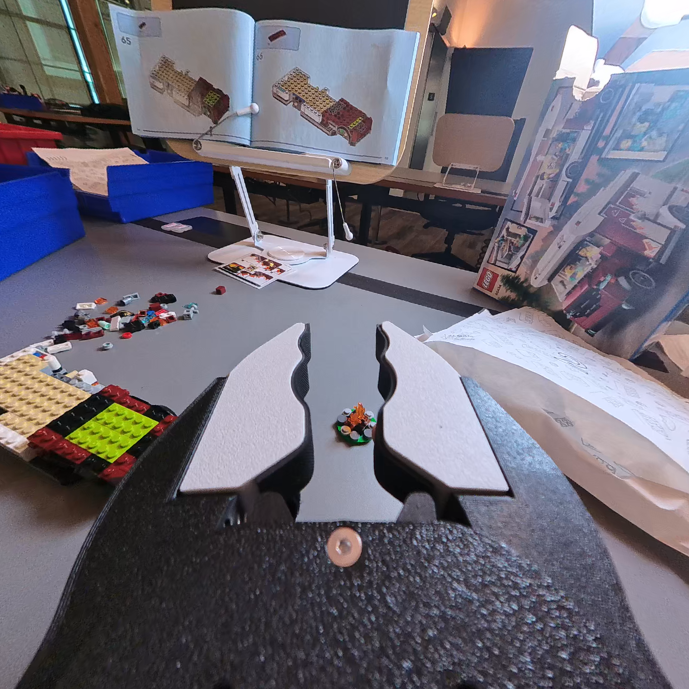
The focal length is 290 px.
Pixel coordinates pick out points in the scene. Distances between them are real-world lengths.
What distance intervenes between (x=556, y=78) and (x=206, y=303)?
48.9 cm

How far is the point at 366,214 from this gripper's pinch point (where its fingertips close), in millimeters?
2019

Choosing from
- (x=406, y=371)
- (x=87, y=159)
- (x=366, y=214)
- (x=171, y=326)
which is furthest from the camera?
(x=366, y=214)

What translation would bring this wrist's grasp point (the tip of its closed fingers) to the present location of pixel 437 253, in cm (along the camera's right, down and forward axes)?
(76.2, -73.3, 221.9)

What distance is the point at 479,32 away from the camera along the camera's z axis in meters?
4.077

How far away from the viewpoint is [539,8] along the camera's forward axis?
12.381ft

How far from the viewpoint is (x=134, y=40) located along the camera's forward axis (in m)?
0.351

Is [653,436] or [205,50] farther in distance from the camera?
[205,50]

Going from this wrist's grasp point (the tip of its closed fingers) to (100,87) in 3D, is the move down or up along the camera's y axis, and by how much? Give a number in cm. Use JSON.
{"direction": "up", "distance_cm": 291.1}

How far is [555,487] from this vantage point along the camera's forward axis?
0.204ft

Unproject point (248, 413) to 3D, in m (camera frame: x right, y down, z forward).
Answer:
(-0.027, 0.019, 0.080)

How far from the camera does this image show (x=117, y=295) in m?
0.362

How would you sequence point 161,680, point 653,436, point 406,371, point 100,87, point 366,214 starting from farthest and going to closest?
point 100,87
point 366,214
point 653,436
point 406,371
point 161,680

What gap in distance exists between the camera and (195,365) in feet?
0.898

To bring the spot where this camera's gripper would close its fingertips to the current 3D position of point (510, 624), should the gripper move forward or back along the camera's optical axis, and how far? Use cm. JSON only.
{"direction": "back", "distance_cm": 10.3}

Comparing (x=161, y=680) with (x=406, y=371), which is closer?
(x=161, y=680)

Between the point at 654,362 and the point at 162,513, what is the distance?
0.499m

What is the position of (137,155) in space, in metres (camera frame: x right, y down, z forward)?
(-0.528, -0.483, 0.739)

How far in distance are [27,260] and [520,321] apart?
670mm

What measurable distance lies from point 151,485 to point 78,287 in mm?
440

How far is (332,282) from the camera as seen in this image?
1.444 ft

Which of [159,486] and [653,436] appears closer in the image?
[159,486]

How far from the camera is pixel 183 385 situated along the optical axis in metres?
0.253

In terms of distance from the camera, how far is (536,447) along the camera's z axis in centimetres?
7.1

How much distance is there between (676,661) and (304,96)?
1.742 ft

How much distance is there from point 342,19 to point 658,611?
55.6cm

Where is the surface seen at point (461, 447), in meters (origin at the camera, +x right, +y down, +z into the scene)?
(0.029, 0.025, 0.071)
